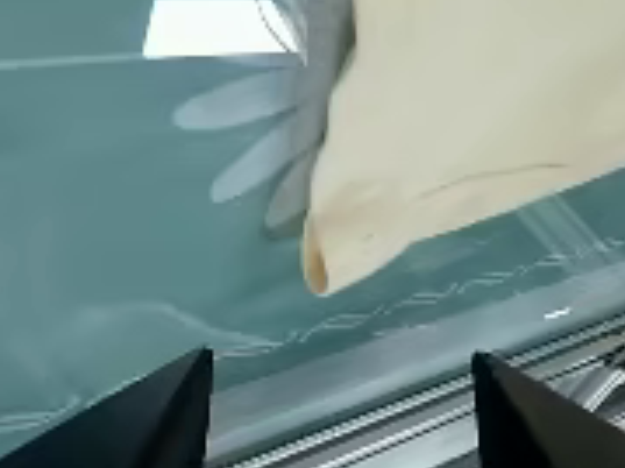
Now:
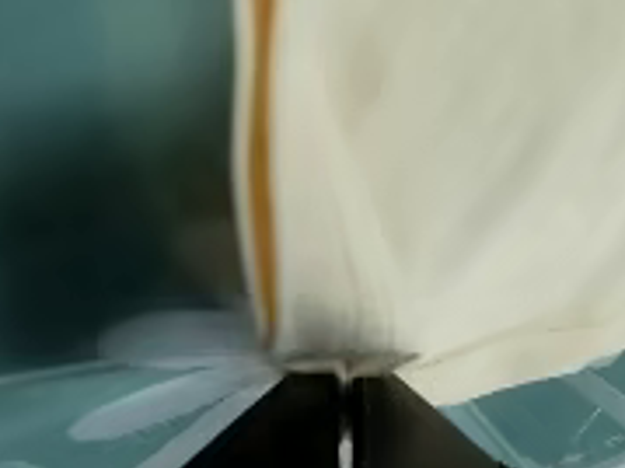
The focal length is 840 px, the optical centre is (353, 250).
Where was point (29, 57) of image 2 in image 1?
out of view
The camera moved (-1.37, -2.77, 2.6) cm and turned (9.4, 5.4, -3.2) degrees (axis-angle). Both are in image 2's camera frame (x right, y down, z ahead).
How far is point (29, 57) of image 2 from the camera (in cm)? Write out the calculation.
Match in image 1: out of view, so can't triangulate
Depth by eye ≈ 10.1 cm
